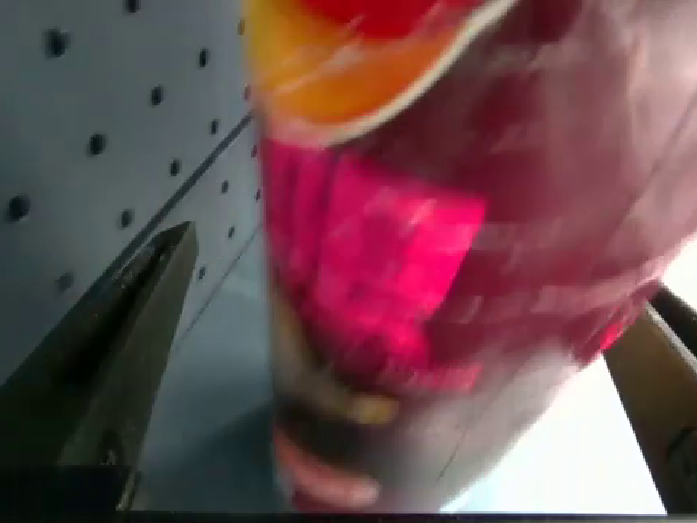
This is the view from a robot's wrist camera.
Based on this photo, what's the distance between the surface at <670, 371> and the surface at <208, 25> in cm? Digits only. 15.6
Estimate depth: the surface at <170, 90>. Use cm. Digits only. 14.3
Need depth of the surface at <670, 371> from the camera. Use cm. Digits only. 8.3
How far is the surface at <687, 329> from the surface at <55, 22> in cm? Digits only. 13.9
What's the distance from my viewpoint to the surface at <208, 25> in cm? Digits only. 15.4
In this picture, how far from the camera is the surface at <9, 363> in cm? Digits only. 11.5
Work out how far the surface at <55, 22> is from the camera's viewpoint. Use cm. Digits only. 10.0
